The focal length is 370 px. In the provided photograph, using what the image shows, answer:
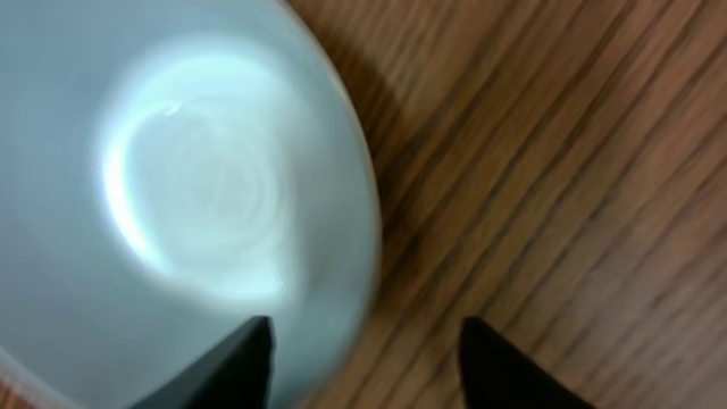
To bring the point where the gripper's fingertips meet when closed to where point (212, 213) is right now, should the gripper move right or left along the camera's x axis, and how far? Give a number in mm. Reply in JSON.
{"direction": "left", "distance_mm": 48}

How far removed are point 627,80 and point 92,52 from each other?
0.158 meters

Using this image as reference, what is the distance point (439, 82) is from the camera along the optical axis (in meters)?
0.110

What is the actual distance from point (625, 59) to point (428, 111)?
5.5 centimetres

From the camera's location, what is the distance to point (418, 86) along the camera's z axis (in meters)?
0.111

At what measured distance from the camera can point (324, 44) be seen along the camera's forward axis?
11.3 centimetres

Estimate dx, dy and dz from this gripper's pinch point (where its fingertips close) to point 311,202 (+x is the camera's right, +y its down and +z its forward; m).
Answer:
(-0.015, -0.035, 0.020)

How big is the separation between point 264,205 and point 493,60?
8.2 centimetres

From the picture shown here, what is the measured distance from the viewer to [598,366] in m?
0.119

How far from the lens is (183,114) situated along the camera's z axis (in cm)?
11.6

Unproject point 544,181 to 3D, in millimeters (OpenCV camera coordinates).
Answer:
(55, -7, 110)

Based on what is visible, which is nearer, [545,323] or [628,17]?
[628,17]

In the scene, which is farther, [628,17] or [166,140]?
[166,140]

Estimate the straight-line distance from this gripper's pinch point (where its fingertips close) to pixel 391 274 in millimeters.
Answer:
34

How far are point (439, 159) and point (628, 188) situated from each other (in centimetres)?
5.5

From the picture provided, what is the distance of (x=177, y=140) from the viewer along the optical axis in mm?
119

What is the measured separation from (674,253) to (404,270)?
8.0cm

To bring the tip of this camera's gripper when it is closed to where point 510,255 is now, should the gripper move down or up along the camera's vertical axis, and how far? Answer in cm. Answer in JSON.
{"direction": "up", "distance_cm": 1.8}

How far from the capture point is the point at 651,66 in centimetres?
10.0

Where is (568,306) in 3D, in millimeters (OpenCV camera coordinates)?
(66, 33, 117)

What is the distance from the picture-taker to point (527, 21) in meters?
0.102

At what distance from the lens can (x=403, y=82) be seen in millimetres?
111

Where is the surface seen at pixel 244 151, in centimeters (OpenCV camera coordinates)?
(-3.6, -1.6, 11.5)
